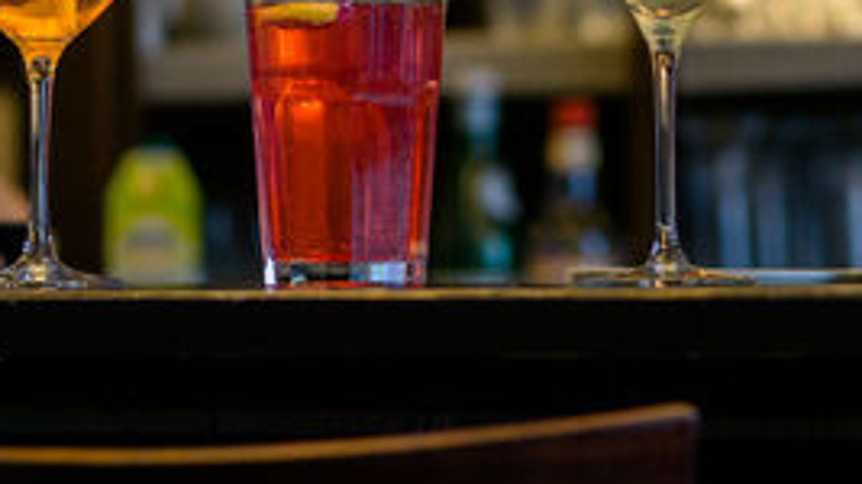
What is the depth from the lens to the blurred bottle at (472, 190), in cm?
318.6
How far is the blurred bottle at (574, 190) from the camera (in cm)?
315.6
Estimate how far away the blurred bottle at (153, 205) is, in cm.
305.9
